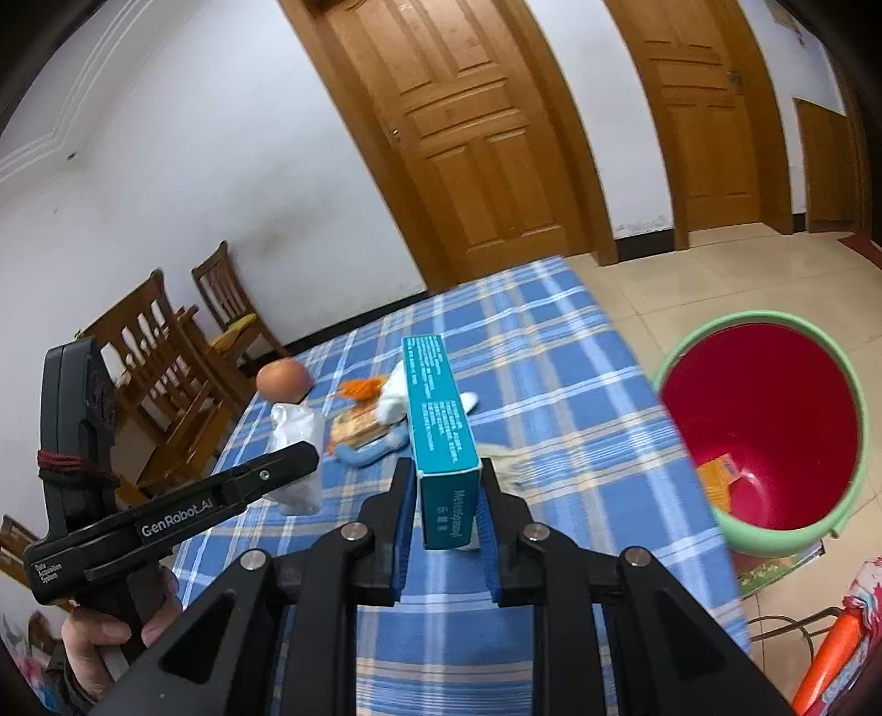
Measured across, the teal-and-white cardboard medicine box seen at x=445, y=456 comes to 2 cm.
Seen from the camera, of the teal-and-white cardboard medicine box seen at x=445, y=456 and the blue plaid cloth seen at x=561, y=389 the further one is the blue plaid cloth.
